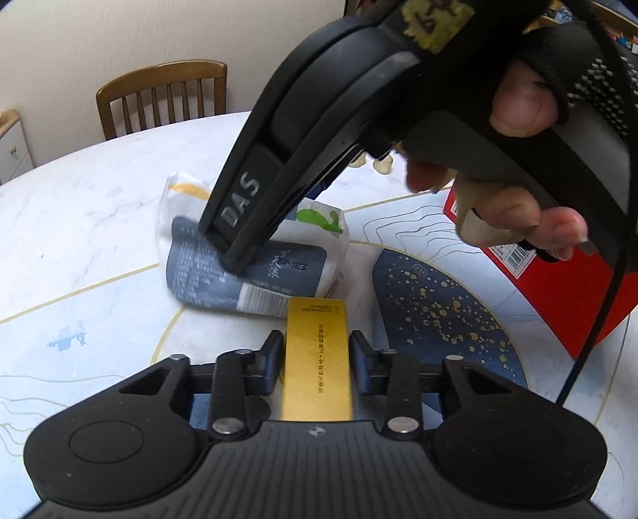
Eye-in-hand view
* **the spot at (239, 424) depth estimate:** 6 cm
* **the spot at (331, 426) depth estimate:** 6 cm
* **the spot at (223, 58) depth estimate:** 86 cm
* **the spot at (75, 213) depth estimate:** 23 cm
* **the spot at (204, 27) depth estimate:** 73 cm
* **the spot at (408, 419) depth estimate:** 6 cm
